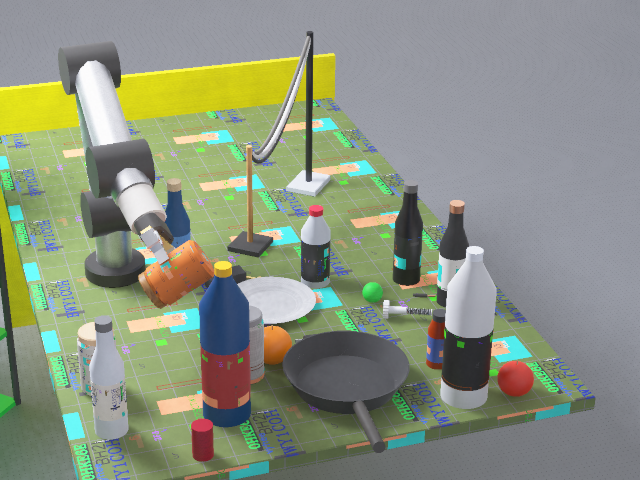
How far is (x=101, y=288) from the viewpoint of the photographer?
279.4cm

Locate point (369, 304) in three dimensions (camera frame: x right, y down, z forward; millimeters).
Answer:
(104, 135, 2749)

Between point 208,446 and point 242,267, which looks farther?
point 242,267

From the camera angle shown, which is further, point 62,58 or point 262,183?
point 262,183

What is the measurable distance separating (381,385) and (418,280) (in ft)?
1.338

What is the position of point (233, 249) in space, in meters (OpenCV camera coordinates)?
(-0.194, 0.021, 2.936)

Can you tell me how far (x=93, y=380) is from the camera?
2280 millimetres

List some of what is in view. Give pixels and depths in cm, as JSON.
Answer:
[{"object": "ball", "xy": [372, 292], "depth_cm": 272.9}]

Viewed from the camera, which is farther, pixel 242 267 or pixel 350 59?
pixel 350 59

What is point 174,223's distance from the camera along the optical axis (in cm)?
274.7

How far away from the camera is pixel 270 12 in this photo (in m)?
6.300

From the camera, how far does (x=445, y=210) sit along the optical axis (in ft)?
14.655

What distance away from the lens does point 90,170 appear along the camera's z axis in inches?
97.59

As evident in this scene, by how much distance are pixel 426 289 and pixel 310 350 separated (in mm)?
374

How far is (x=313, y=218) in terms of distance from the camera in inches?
108.13

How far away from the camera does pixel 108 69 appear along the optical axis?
106.01 inches

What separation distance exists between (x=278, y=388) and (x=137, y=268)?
506mm

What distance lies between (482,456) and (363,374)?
2.865 feet
